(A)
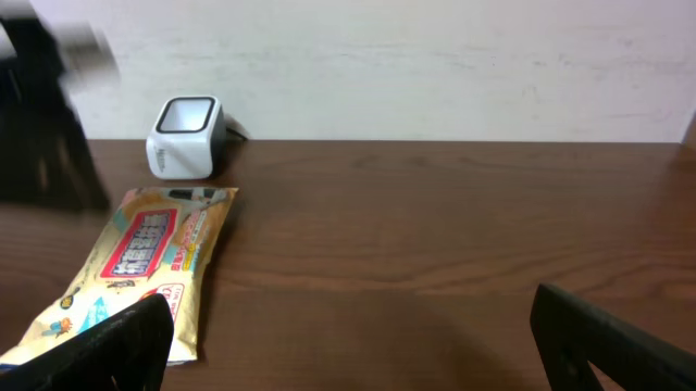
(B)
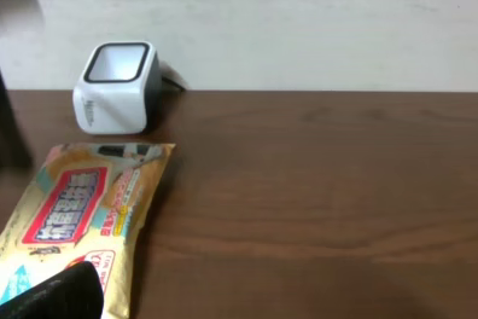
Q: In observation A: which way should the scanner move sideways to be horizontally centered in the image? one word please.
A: right
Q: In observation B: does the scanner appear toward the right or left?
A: left
